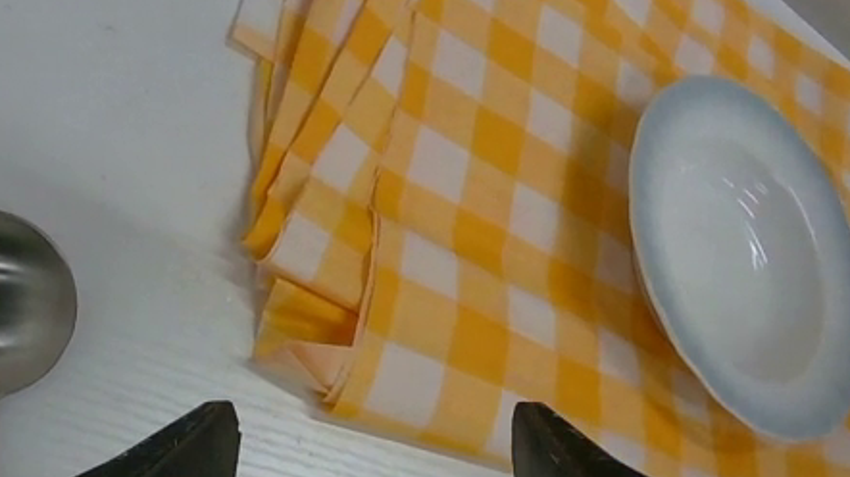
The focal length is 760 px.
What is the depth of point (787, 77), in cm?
48.0
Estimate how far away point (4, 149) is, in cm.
22.5
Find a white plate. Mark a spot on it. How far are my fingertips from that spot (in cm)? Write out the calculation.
Where the fingertips would meet: at (385, 418), depth ≈ 14.9 cm
White plate: at (749, 262), depth ≈ 39.2 cm
Ahead = object depth - fingertip depth = 39.2 - 14.9 = 24.3 cm
Right of the fingertips ≈ 18.1 cm
Down from the fingertips ≈ -5.5 cm
Total distance = sqrt(ahead^2 + right^2 + down^2) = sqrt(24.3^2 + 18.1^2 + (-5.5)^2) = 30.8 cm
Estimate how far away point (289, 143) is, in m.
0.271
